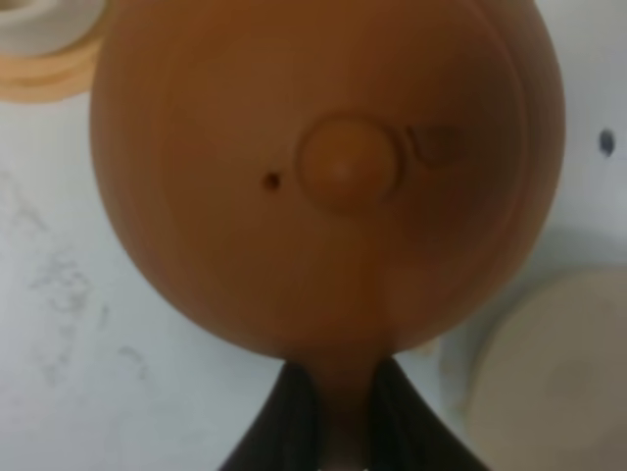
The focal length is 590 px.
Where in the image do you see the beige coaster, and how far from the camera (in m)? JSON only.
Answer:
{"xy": [558, 373], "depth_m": 0.232}

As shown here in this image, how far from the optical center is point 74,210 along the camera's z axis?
0.195m

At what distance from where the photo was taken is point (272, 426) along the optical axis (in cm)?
9.1

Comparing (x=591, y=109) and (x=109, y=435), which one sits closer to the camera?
(x=109, y=435)

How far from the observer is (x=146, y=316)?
0.662 ft

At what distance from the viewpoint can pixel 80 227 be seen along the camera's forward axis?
19.6cm

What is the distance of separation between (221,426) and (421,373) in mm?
77

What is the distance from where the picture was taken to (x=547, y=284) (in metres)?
0.237

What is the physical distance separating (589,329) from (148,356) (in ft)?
0.550

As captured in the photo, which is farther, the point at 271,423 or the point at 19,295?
the point at 19,295

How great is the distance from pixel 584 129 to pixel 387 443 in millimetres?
190

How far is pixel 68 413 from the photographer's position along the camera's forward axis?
19.8cm

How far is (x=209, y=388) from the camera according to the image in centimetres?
20.8

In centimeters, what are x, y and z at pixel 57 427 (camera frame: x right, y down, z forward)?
(-8.4, 6.2, 19.7)

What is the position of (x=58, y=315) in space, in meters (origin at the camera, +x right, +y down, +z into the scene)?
(-0.083, 0.025, 0.195)

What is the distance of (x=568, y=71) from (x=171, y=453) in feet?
0.676

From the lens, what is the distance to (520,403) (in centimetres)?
22.9

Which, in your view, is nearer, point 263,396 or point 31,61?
point 31,61
